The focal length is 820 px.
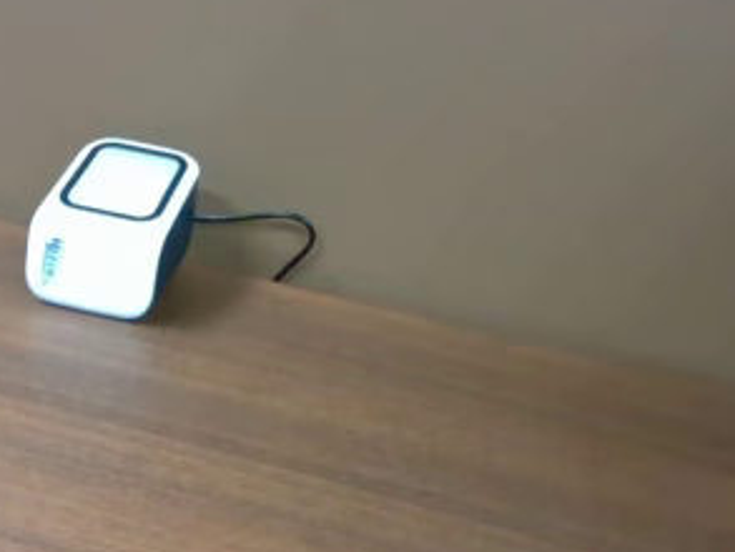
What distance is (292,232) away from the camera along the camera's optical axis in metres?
0.655

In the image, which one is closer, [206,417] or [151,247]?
[206,417]

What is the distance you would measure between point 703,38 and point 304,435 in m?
0.379

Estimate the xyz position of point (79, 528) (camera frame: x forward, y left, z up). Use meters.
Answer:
(0.357, 0.130, -0.114)

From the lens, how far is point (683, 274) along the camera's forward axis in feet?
2.055

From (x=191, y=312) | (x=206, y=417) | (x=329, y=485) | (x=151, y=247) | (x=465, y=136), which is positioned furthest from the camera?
(x=465, y=136)

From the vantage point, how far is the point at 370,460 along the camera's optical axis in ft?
1.474

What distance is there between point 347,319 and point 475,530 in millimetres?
231

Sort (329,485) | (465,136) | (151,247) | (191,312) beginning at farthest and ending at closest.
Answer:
1. (465,136)
2. (191,312)
3. (151,247)
4. (329,485)

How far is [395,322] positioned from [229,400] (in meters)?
0.179

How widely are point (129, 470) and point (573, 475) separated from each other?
252 millimetres

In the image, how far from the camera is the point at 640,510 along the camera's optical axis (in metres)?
0.457

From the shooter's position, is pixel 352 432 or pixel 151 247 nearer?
pixel 352 432

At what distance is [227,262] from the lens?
0.670 metres

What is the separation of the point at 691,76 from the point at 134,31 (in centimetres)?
40.2

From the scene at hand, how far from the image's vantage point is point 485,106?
1.966ft

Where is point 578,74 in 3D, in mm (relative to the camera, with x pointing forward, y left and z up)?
(583, -147, 141)

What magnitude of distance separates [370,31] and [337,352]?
230mm

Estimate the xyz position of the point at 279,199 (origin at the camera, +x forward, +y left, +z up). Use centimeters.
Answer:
(64.5, 7.0, 6.0)

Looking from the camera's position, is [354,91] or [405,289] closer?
[354,91]

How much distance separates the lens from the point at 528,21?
0.575 meters

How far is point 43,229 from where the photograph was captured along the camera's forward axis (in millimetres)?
526

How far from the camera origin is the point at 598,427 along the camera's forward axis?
0.533 meters
